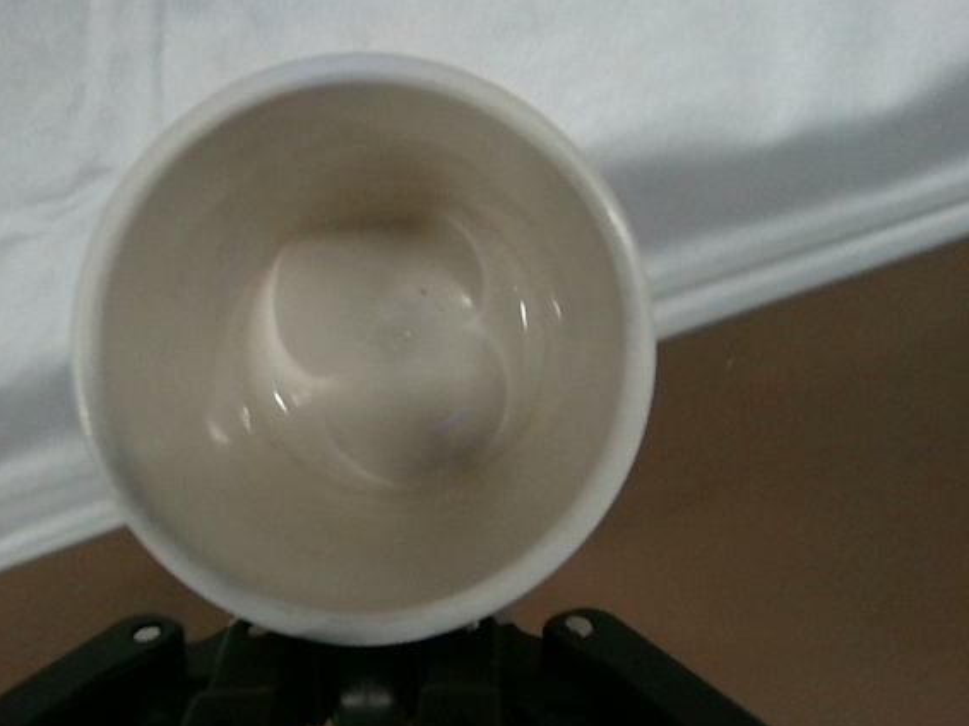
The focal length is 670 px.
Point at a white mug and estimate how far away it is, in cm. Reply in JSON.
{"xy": [365, 346], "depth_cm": 15.6}
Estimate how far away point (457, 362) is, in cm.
15.5
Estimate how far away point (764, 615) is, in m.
0.228
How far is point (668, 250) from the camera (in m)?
0.210
